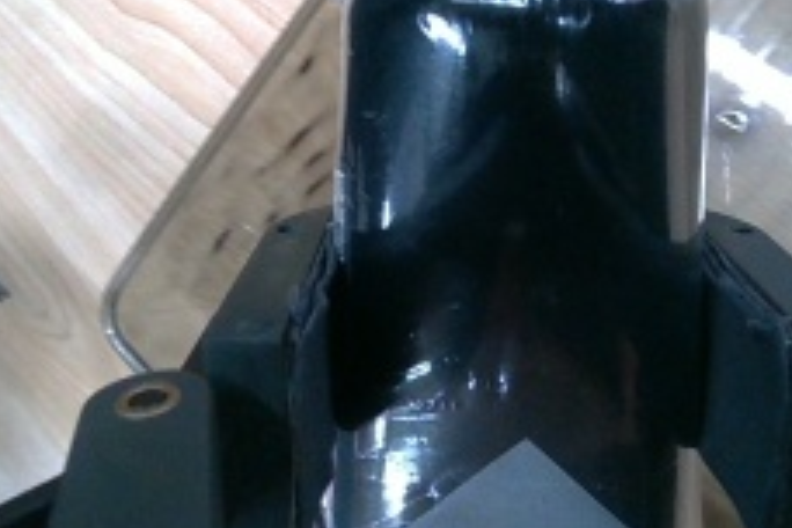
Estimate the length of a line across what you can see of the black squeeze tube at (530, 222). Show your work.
Real size ≈ 4.0 cm
Edges: (335, 220), (696, 224)
Apparent size = sqrt((696 - 335)^2 + (224 - 220)^2) = 361 px
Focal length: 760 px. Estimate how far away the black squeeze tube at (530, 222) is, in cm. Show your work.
Depth = focal length * real size / apparent size = 760 * 4.0 / 361 = 8.4 cm
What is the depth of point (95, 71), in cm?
28.4
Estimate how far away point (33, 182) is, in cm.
29.4
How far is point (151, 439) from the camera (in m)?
0.062
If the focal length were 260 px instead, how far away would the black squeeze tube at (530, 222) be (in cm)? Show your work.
Depth = focal length * real size / apparent size = 260 * 4.0 / 361 = 2.9 cm
